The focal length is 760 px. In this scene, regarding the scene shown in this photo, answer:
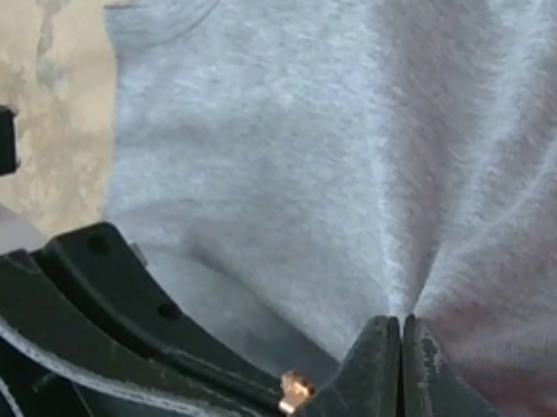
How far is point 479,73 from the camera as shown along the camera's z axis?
221 mm

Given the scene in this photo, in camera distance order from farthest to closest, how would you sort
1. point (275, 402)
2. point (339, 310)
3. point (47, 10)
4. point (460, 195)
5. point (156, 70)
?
point (47, 10) → point (156, 70) → point (339, 310) → point (460, 195) → point (275, 402)

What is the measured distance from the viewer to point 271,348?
0.937 ft

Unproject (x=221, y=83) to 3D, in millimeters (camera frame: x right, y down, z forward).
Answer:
(-21, -50, 313)

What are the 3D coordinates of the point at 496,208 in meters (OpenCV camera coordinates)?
(0.061, 0.000, 0.208)

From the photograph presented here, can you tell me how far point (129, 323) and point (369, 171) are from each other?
94 mm

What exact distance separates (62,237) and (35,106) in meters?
0.20

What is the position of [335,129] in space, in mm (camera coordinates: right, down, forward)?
(21, -28, 270)

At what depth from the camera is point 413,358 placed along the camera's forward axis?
0.12 meters

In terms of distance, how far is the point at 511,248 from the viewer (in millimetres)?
195

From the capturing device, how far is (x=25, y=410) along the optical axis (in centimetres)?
20.9

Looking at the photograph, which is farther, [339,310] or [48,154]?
[48,154]

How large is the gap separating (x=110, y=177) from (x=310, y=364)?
0.501 feet

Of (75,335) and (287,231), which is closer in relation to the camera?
(75,335)

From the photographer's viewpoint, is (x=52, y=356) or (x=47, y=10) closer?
(x=52, y=356)

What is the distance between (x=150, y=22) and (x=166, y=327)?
170 millimetres

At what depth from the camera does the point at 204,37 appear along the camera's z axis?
32.1 cm

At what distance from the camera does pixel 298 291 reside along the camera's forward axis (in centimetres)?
28.2

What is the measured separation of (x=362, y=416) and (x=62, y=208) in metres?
0.34

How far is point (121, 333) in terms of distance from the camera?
0.22 metres

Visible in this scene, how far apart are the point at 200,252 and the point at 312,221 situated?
0.06 meters

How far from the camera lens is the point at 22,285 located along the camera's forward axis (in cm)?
22.1

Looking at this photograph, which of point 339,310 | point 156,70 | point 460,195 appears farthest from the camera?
point 156,70
